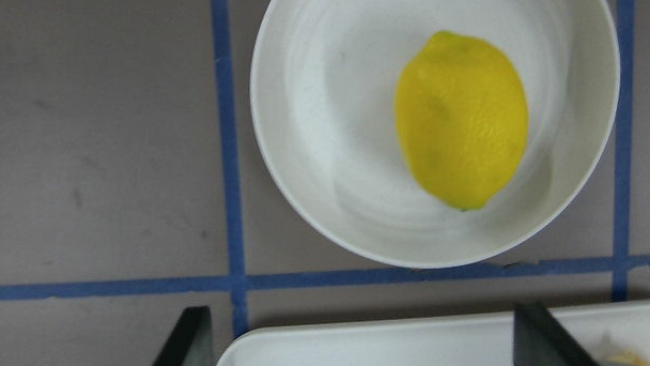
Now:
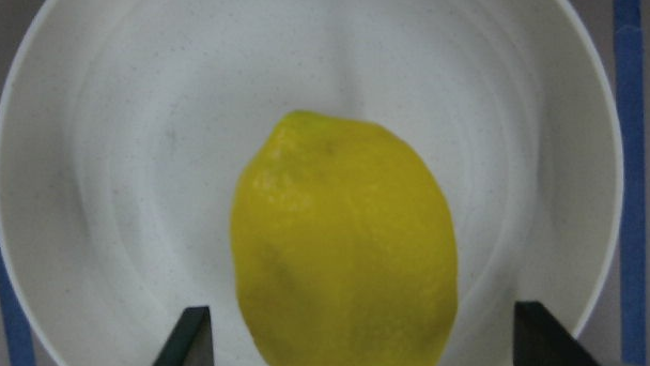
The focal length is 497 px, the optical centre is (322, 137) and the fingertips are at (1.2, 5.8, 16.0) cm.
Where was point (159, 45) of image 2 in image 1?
out of view
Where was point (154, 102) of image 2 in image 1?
[333, 32]
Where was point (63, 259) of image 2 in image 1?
[277, 128]
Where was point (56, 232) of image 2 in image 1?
[274, 111]
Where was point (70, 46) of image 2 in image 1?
out of view
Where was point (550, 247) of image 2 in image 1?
[572, 130]
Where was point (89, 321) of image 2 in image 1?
[290, 168]
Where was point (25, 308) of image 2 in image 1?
[266, 155]
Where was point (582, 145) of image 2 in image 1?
[595, 64]
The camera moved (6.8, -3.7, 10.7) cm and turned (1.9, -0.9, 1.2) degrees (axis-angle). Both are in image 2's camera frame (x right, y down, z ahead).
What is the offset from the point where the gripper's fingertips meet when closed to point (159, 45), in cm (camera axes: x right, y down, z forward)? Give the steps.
In image 1: out of view, so can't triangulate
Depth by eye ≈ 16.9 cm
Right of the camera = (x - centre x) * depth / focal length = (159 - 322) * 16.9 / 497 = -5.5 cm
Down from the camera = (y - centre y) * depth / focal length = (45 - 137) * 16.9 / 497 = -3.1 cm
Offset = (right, down, depth) - fingertips = (-5.5, -3.1, 16.9) - (1.2, 5.8, 16.0) = (-6.7, -8.9, 0.9) cm
Between the fingers? no
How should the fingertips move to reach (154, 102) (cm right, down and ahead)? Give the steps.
In image 1: (333, 32)
Lens distortion: small
Without the rotation = (333, 32) rotated by (-1.9, 0.9, -1.2) degrees = (339, 49)
Shift in x = 339 - 154 = 185 px
Pixels from centre = 339 - 322 = 17 px
Depth = (focal length * move right - pixels from centre * move ahead) / shift = (497 * 6.8 - 17 * 10.7) / 185 = (3379.6 - 181.9) / 185 = 3197.7 / 185 = 17.3 cm
Right of the camera = (x - centre x) * depth / focal length = (154 - 322) * 17.3 / 497 = -5.8 cm
Down from the camera = (y - centre y) * depth / focal length = (102 - 137) * 17.3 / 497 = -1.2 cm
Offset = (right, down, depth) - fingertips = (-5.8, -1.2, 17.3) - (1.2, 5.8, 16.0) = (-7.0, -7.0, 1.3) cm
Between the fingers? no
